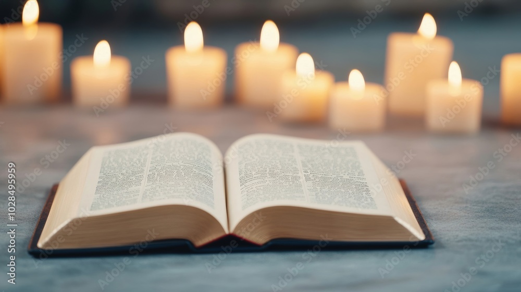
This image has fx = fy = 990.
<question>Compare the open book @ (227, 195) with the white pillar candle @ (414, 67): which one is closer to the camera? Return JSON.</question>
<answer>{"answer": "open book"}</answer>
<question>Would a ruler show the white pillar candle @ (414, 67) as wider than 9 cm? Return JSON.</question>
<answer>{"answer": false}</answer>
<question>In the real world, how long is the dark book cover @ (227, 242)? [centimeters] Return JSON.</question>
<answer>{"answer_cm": 31.0}</answer>
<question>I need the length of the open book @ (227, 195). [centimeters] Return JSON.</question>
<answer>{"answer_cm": 27.1}</answer>
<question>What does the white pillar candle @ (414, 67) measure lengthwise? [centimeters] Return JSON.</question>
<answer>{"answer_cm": 11.5}</answer>
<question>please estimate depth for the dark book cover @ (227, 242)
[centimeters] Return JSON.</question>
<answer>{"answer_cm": 76.3}</answer>
